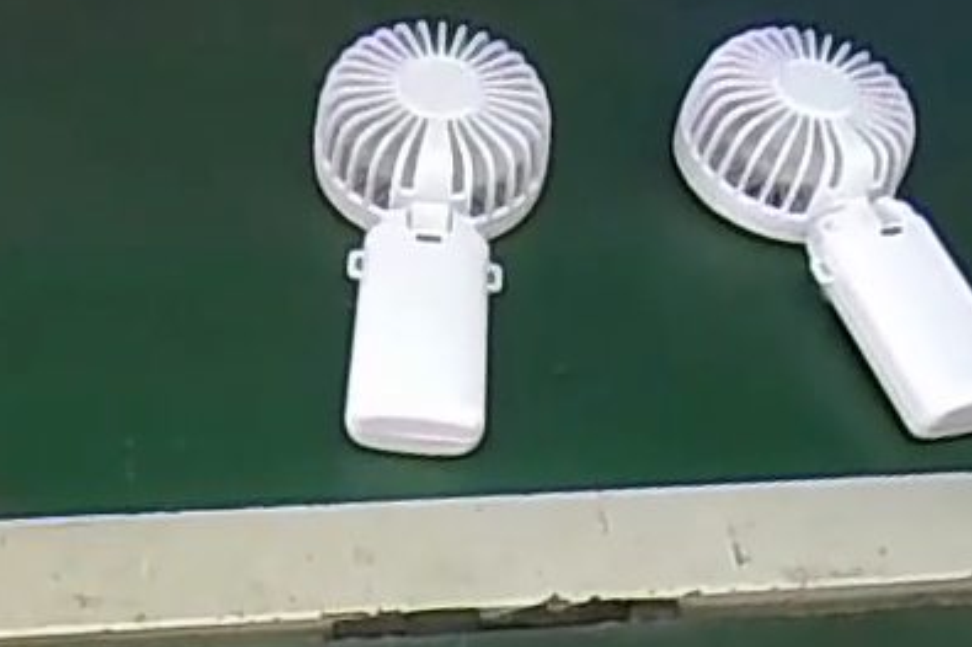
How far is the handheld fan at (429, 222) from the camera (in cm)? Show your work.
Edges: (431, 21), (431, 458)
True size ≈ 15.4 cm
Size in the image = 458 − 21 = 437 px
Focal length ≈ 1410 px
Depth = focal length × true size / size in the image = 1410 × 15.4 / 437 = 49.7 cm
